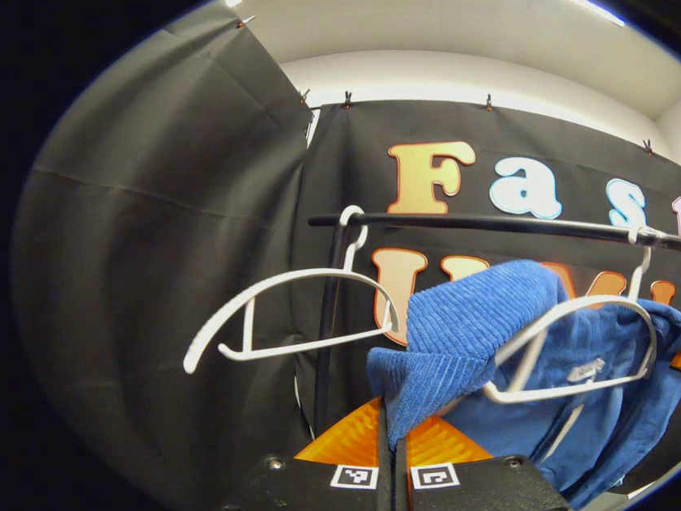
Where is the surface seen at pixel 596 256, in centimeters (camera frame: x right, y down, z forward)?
(71.1, -1.4, 46.3)

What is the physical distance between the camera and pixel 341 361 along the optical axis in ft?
2.689

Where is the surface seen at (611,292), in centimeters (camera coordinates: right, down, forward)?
(75.1, 10.7, 41.6)

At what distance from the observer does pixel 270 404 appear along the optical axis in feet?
2.352

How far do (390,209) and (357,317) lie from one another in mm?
409

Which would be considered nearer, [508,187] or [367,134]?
[508,187]

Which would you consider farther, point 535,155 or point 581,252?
point 535,155

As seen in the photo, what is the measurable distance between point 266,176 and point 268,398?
32.41 inches

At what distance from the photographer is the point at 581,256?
49.2 centimetres

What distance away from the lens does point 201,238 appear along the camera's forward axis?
22.89 inches

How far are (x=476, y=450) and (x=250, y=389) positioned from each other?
78.5cm

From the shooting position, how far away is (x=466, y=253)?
0.672 metres

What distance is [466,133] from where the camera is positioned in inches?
29.16

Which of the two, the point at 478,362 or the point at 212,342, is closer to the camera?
the point at 478,362

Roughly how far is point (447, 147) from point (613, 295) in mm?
763

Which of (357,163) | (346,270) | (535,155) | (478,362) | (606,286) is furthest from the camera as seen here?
(357,163)

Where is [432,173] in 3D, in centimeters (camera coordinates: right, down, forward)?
(28.2, -30.5, 75.9)

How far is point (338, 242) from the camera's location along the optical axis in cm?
33.7

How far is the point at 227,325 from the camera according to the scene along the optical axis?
0.634 metres

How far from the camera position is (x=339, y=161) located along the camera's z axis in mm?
926

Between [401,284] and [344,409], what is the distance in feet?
1.857

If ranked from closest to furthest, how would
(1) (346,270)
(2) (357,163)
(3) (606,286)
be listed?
(1) (346,270), (3) (606,286), (2) (357,163)

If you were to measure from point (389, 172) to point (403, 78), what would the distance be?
2.122 ft
